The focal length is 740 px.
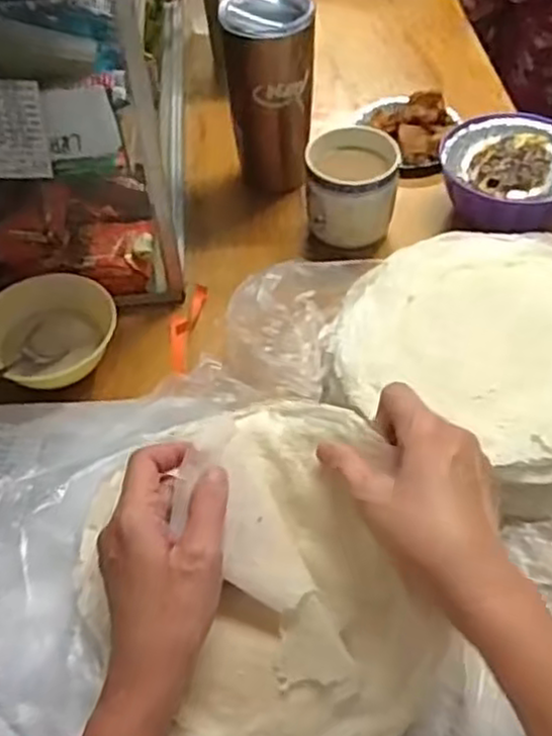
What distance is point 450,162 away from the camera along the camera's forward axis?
711 millimetres

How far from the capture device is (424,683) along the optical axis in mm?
425

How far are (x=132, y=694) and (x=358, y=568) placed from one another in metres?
0.144

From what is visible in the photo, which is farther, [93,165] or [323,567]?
[93,165]

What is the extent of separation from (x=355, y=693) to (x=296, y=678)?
0.035m

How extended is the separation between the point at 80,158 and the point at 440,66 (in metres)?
0.553

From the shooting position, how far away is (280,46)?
66.2 cm

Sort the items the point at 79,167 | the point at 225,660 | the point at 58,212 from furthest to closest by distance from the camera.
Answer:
1. the point at 58,212
2. the point at 79,167
3. the point at 225,660

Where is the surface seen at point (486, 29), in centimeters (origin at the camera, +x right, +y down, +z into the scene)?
(43.2, -69.7, 149.7)

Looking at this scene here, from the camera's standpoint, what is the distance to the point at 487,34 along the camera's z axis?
1.511 m

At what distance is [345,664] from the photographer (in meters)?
0.432

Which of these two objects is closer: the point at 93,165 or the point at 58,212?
the point at 93,165

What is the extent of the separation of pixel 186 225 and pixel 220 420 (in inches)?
11.62

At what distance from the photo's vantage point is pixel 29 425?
1.929ft

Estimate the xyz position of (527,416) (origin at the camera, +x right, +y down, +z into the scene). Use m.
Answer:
(0.179, 0.033, 0.532)

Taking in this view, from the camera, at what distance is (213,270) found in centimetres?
71.3

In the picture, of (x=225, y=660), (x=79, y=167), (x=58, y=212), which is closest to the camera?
(x=225, y=660)

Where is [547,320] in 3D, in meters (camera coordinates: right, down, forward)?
(0.213, -0.038, 0.583)

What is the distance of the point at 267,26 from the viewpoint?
25.26 inches

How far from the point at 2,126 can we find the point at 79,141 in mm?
55

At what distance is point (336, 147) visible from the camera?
690 mm

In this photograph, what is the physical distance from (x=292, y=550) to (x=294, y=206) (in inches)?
16.30

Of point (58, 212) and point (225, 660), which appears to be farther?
point (58, 212)
